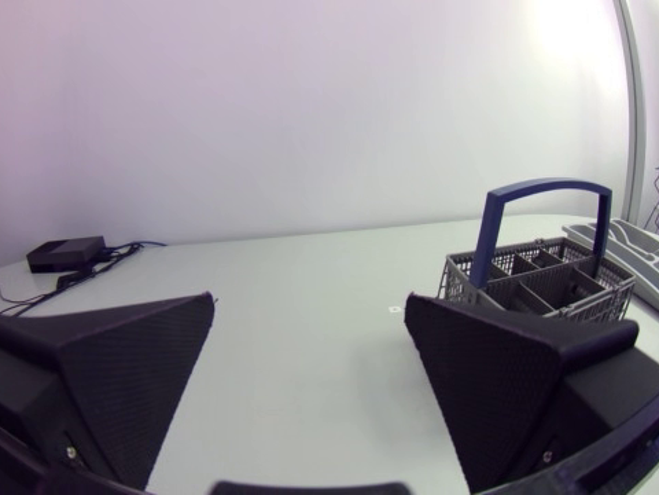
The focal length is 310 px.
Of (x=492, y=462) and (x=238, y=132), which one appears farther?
(x=238, y=132)

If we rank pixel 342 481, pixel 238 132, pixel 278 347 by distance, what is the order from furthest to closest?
pixel 238 132 > pixel 278 347 > pixel 342 481

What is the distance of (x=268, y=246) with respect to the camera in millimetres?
726

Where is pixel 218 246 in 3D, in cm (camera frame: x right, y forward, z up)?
(-27.1, 73.3, -0.1)

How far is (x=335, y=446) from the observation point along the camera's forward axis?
246 millimetres

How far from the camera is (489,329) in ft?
0.208

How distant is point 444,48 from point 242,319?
80.4 cm

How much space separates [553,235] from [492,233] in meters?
0.617

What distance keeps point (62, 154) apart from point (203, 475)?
35.72 inches

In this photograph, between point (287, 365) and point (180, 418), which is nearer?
point (180, 418)

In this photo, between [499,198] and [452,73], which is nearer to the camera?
[499,198]

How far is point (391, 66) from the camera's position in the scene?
677mm

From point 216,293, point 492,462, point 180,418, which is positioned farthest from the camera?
point 216,293

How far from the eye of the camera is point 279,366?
35.3cm

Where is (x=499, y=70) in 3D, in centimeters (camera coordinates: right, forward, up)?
(50.7, 70.4, 49.9)

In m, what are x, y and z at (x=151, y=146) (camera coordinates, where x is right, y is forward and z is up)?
(-0.452, 0.670, 0.252)

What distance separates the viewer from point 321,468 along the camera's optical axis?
223mm

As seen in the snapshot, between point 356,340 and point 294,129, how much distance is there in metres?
0.526

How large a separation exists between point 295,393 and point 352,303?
20.0cm

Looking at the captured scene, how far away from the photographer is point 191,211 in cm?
74.6

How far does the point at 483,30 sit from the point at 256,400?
3.294 feet

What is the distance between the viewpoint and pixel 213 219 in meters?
0.762

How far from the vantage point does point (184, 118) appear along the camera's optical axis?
660mm
